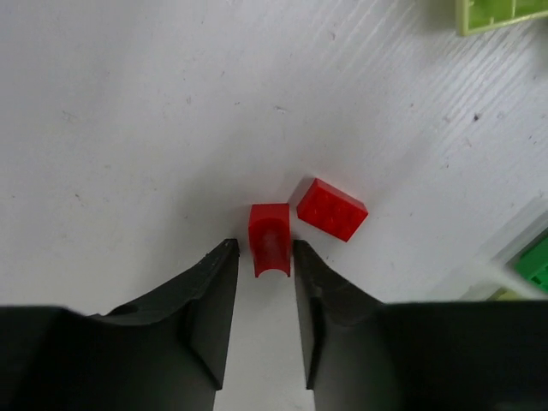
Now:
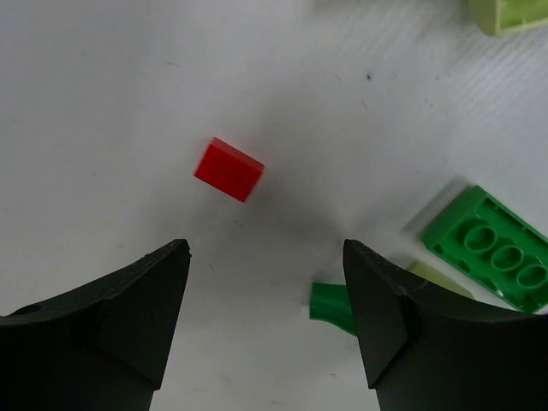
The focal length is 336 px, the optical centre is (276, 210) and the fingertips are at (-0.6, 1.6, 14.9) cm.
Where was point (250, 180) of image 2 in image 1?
[357, 221]
